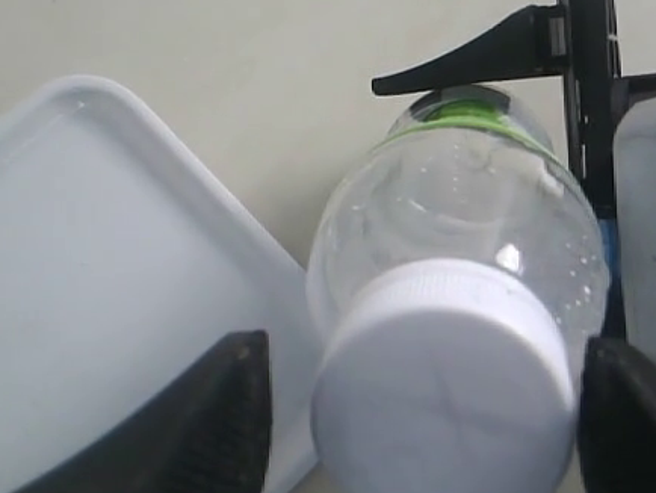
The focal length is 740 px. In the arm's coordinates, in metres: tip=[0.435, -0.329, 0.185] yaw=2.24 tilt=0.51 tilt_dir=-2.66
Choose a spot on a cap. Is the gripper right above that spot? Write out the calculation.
Cap: at (446, 415)
Going straight down, the gripper lands at: (437, 390)
Error right in the image ≈ -0.001 m
Error up in the image ≈ 0.000 m
Image right, in the arm's axes = (cos(yaw), sin(yaw)) = (cos(2.24), sin(2.24)) = (-0.620, 0.784)
Image up, in the arm's axes = (-sin(yaw), cos(yaw)) = (-0.784, -0.620)
Move = error right × image right + error up × image up = -0.001 × (-0.620, 0.784) + 0.000 × (-0.784, -0.620) = (0.001, -0.001) m
Target = tip + move = (0.435, -0.329) + (0.001, -0.001) = (0.436, -0.330) m
Distance to move = √(0.001² + (-0.001)²) = 0.001 m
Lined up (within 0.02 m)? 0.001 < 0.02, so yes
